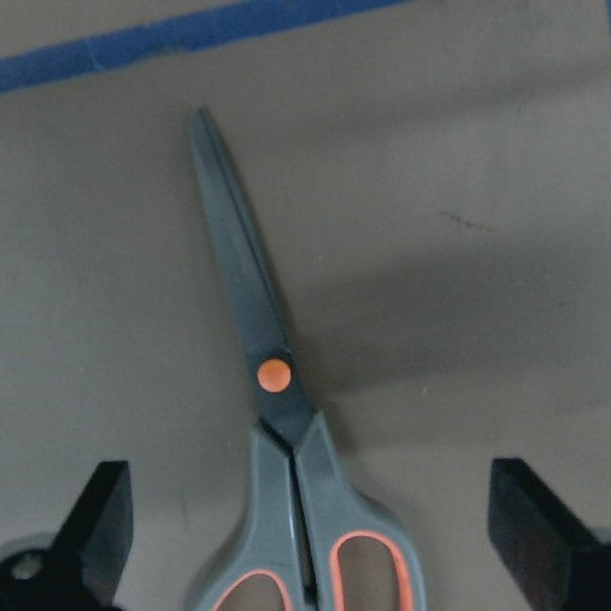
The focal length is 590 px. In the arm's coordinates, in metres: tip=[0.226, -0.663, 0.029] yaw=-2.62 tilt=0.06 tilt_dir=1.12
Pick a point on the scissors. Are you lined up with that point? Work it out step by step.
Scissors: pixel (306, 509)
Going straight down, the gripper lands at: (303, 481)
Error right in the image ~ 0.000 m
Error up in the image ~ -0.009 m
Image right, in the arm's axes = (cos(yaw), sin(yaw)) = (cos(-2.62), sin(-2.62)) = (-0.867, -0.498)
Image up, in the arm's axes = (-sin(yaw), cos(yaw)) = (0.498, -0.867)
Move = error right * image right + error up * image up = 0.000 * (-0.867, -0.498) + (-0.009) * (0.498, -0.867) = (-0.004, 0.008) m
Goal = tip + move = (0.226, -0.663) + (-0.004, 0.008) = (0.222, -0.655) m
Distance to move = sqrt((-0.004)**2 + 0.008**2) = 0.009 m
Lined up (within 0.02 m)? 0.009 < 0.02, so yes
